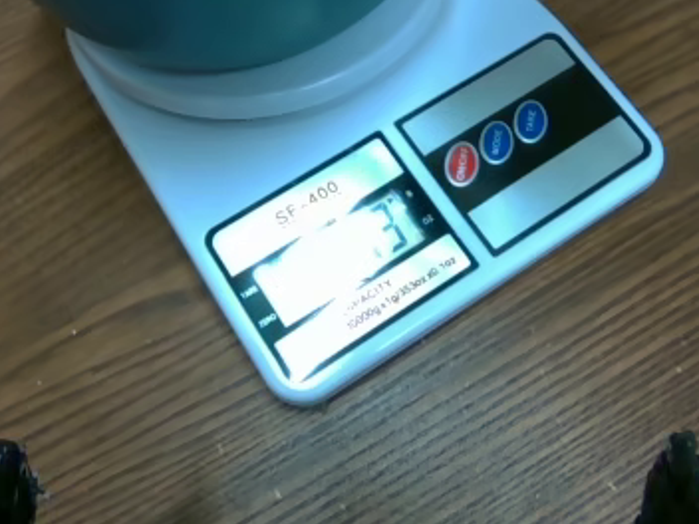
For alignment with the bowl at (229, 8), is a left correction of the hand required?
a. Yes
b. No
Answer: a.
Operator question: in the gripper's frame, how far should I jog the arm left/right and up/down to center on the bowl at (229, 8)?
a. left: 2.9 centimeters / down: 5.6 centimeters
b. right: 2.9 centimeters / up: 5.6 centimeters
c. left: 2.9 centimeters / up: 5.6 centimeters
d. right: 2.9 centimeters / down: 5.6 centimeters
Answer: c.
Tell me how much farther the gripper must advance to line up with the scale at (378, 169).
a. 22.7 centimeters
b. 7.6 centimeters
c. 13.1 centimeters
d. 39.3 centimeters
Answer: c.
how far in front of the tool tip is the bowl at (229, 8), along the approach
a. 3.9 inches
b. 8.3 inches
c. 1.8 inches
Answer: a.
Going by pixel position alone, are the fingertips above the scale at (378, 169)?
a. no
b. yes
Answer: a.
